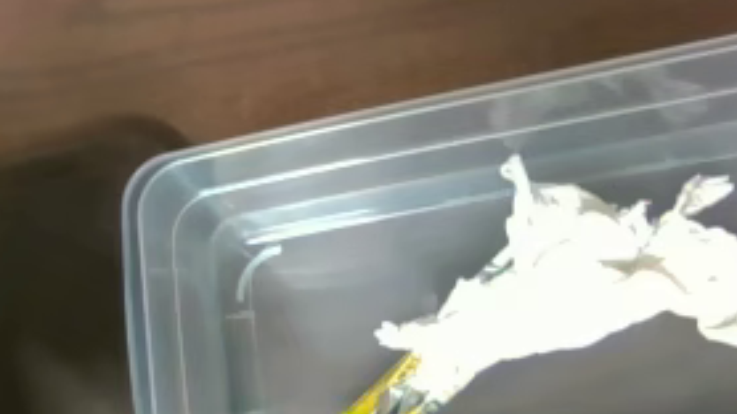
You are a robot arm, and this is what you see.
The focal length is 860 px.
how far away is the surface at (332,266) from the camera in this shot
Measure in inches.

15.5 in.

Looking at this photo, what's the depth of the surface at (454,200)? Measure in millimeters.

394 mm.

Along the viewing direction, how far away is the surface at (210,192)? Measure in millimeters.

341 mm.

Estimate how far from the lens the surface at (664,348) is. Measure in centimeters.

37.1 cm.

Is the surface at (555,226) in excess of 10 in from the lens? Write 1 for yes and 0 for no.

1

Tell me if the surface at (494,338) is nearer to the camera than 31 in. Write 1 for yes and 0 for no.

1

